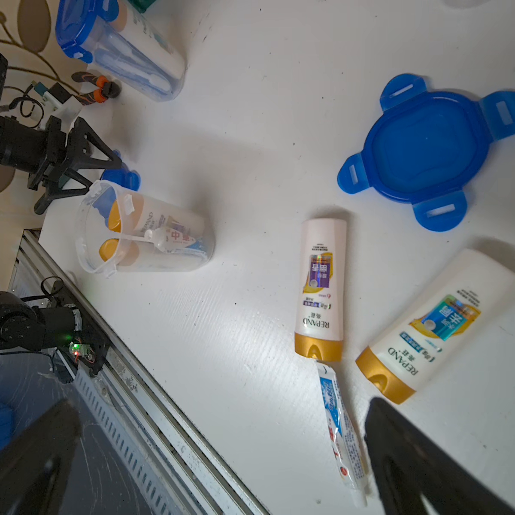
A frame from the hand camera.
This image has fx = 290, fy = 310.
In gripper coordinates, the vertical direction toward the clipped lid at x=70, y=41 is up.
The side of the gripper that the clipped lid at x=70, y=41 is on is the left.
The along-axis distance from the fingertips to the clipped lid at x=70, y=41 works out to 31.5 cm.
